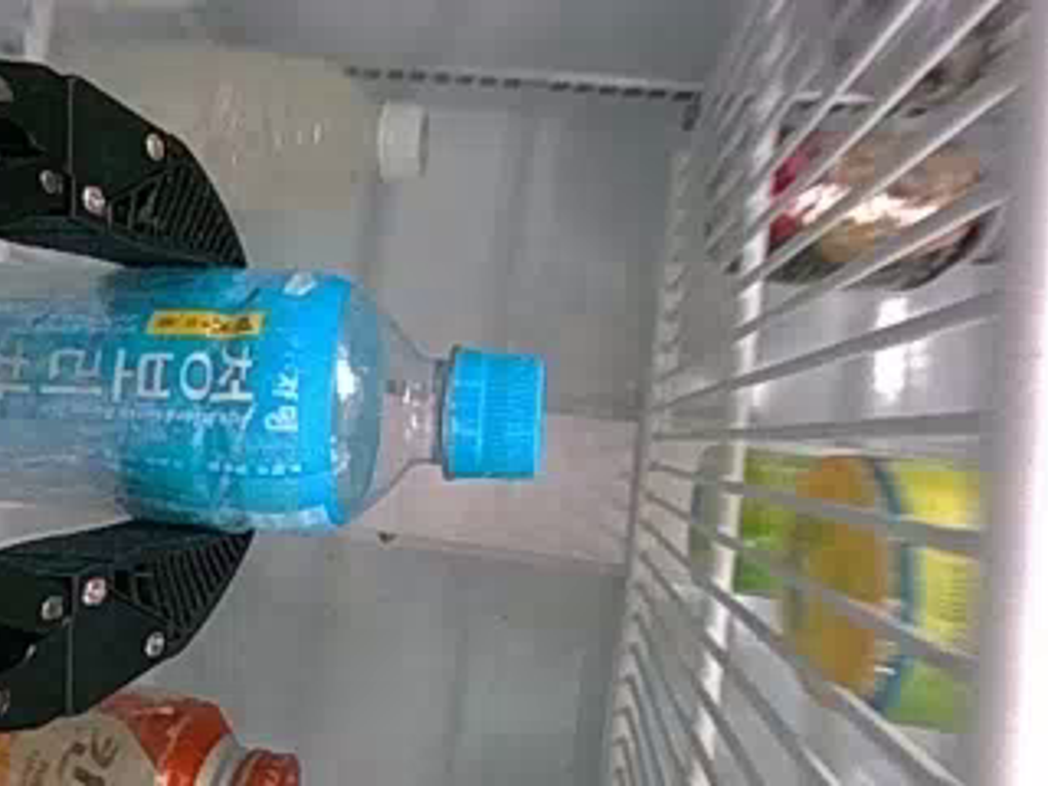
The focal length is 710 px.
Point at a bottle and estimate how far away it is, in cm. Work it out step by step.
Pixel: (214, 397)
Opposite edges: (208, 525), (218, 269)
Apparent span = sqrt((218 - 208)^2 + (525 - 269)^2) = 256 px
Physical span ≈ 6.0 cm
Depth = focal length * physical span / apparent span = 710 * 6.0 / 256 = 16.6 cm
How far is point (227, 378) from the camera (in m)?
0.15
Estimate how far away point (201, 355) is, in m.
0.15
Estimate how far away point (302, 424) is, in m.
0.15
